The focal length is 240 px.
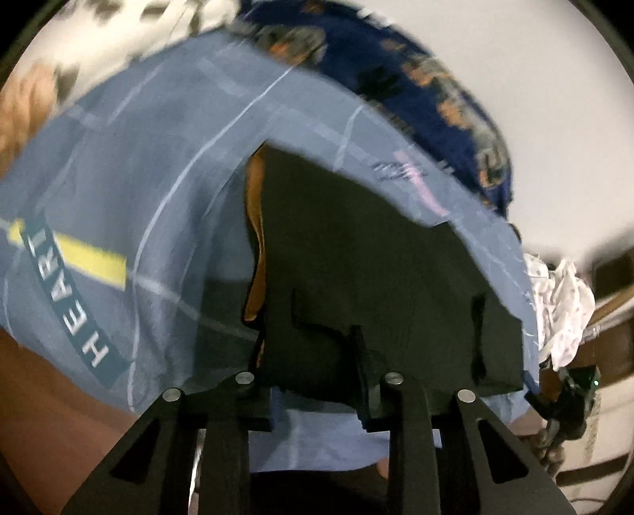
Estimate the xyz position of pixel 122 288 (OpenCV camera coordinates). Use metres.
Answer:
(-0.124, 0.013, 0.118)

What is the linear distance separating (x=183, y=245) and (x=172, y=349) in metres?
0.07

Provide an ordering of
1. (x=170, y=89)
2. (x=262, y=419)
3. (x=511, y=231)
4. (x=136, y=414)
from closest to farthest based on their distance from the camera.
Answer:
(x=262, y=419) → (x=136, y=414) → (x=170, y=89) → (x=511, y=231)

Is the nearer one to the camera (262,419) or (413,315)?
(262,419)

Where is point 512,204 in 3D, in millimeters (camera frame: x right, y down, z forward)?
(736, -239, 686)

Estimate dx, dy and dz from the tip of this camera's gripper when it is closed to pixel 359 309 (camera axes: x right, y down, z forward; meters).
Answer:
(0.028, -0.006, 0.032)

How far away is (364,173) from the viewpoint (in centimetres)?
28.2

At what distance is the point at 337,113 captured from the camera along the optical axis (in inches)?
11.96

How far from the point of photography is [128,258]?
11.6 cm

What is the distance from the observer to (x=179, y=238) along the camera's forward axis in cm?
13.4

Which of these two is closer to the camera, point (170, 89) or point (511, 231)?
point (170, 89)

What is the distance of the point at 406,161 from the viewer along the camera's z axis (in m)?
0.36

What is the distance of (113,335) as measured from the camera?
106mm

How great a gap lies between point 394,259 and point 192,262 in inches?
6.16

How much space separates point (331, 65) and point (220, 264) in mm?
372

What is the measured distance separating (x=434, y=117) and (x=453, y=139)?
63 mm

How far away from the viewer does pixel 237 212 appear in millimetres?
176

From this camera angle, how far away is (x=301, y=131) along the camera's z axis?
253mm

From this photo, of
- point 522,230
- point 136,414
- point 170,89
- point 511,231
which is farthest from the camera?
point 522,230

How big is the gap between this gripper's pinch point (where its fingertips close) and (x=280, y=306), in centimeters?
2.5

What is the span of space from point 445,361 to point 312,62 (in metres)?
0.47

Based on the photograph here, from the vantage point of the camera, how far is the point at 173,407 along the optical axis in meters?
0.06

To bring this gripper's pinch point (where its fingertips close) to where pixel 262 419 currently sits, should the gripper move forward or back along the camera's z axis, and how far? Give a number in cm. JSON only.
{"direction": "back", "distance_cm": 7.1}

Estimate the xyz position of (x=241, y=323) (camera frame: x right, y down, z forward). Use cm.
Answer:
(-5.1, 3.6, 15.2)

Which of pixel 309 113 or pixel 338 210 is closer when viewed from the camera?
pixel 338 210

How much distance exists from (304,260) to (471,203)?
0.51m

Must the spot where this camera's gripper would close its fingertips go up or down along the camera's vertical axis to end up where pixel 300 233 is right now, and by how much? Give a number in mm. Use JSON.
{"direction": "up", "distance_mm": 56}
